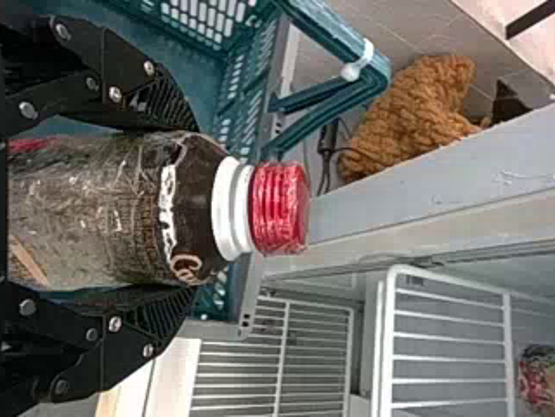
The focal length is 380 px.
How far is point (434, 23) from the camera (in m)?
0.998
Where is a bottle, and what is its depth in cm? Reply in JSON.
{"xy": [139, 209], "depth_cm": 13.9}
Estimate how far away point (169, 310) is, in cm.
14.9
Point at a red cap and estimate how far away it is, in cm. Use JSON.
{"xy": [280, 185], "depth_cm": 13.8}
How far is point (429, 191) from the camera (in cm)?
21.6
